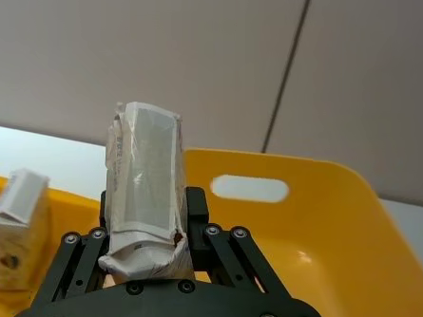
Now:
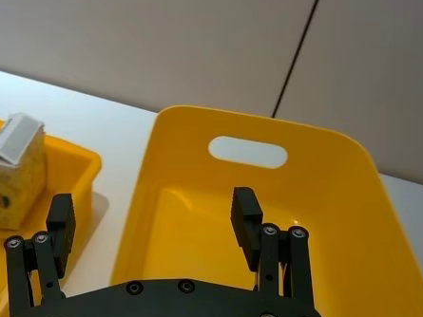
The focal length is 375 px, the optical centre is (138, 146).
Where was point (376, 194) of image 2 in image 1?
[383, 221]
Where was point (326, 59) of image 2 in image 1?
[313, 93]
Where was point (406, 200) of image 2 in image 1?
[405, 222]
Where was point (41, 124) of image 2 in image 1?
[46, 179]
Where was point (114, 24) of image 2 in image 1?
[105, 73]
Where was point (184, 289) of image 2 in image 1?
on the gripper
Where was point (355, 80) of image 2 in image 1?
[343, 111]
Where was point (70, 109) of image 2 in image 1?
[67, 159]
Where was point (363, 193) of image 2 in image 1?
[369, 221]
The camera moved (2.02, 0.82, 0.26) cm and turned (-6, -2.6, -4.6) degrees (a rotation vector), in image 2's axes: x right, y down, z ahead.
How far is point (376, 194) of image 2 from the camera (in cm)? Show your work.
Same point in image 1: (383, 221)
Lens distortion: small
With the camera's turn undone = (383, 221) rotated by (6, 2.6, 4.6) degrees = (398, 203)
Parallax in x = 398 − 376 = 22 px
Pixels from centre = 398 − 138 = 260 px
Depth = (focal length × move right − pixels from centre × move ahead) ÷ parallax = (375 × 2.02 − 260 × 0.26) ÷ 22 = (757.5 − 67.6) ÷ 22 = 689.9 ÷ 22 = 31.4 cm
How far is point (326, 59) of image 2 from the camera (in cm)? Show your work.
Same point in image 1: (313, 93)
Lens distortion: small
With the camera's turn undone = (313, 93) rotated by (6, 2.6, 4.6) degrees = (343, 66)
Parallax in x = 343 − 326 = 17 px
Pixels from centre = 343 − 138 = 205 px
Depth = (focal length × move right − pixels from centre × move ahead) ÷ parallax = (375 × 2.02 − 205 × 0.26) ÷ 17 = (757.5 − 53.3) ÷ 17 = 704.2 ÷ 17 = 41.4 cm
